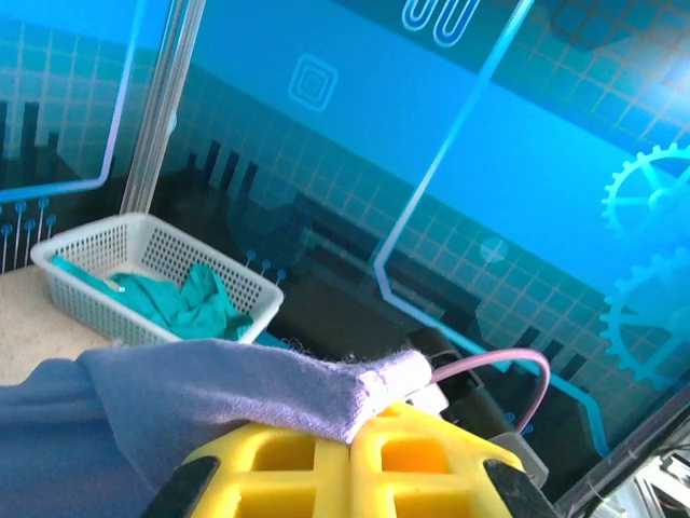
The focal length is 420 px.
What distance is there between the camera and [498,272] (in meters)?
0.689

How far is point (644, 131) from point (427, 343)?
0.506m

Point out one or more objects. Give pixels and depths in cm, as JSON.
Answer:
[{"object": "basket", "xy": [151, 221], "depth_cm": 82.3}, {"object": "lavender shirt", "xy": [216, 389], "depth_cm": 8.0}, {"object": "teal garment", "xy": [178, 302], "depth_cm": 74.5}]

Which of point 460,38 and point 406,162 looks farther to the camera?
point 406,162

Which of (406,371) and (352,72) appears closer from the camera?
(406,371)

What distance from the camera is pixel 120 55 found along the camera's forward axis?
26.24 inches

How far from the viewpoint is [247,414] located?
0.075 meters

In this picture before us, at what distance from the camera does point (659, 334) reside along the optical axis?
25.20 inches

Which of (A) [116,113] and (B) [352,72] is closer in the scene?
(B) [352,72]

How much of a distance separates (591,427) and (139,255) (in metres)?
0.893

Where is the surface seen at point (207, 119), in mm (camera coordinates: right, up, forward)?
(-255, 258, 776)

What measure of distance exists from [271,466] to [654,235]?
70.8cm

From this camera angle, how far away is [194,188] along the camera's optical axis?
831 millimetres

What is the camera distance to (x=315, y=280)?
0.803 metres

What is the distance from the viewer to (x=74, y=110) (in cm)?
64.9

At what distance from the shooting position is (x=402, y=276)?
2.442ft

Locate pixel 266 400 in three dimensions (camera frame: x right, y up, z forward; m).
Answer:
(-0.014, -0.026, 0.075)

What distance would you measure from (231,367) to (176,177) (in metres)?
0.838
